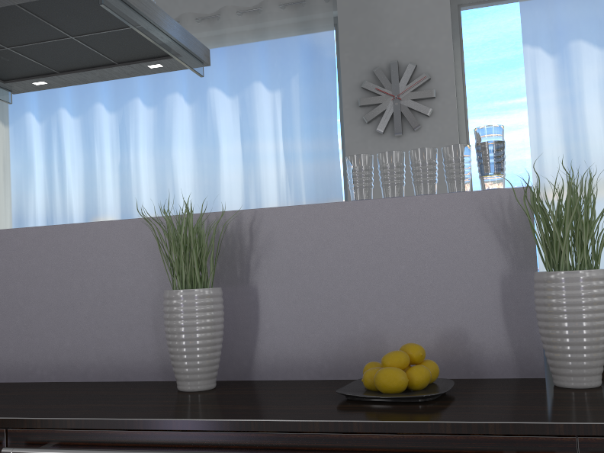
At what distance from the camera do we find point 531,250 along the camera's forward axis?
1.60 m

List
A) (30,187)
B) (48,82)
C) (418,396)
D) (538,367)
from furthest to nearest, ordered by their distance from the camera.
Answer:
(30,187), (48,82), (538,367), (418,396)

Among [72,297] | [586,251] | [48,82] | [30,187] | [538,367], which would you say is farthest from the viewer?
[30,187]

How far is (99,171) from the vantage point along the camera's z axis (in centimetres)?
520

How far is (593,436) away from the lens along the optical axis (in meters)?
1.12

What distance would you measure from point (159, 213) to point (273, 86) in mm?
1256

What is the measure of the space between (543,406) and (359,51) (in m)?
3.74

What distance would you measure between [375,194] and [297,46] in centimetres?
124

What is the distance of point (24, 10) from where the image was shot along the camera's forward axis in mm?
2215

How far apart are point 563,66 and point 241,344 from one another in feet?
11.5

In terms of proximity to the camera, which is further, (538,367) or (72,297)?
(72,297)

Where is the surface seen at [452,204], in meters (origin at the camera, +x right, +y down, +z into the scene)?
(0.36, -0.05, 1.65)

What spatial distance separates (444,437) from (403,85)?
363 cm

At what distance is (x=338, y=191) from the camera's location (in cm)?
473

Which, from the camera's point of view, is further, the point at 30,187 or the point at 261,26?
the point at 30,187

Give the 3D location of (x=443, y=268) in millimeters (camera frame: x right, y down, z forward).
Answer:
(341, 101, 1648)

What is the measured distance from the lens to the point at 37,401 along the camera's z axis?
1560 mm

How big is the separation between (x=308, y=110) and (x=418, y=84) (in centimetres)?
79

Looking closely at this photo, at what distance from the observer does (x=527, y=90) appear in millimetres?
4504

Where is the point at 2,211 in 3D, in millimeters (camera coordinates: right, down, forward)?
(-2414, -121, 5364)

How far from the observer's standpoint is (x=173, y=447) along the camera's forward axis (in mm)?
1284

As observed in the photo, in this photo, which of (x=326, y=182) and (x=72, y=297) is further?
(x=326, y=182)

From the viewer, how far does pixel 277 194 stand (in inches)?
189
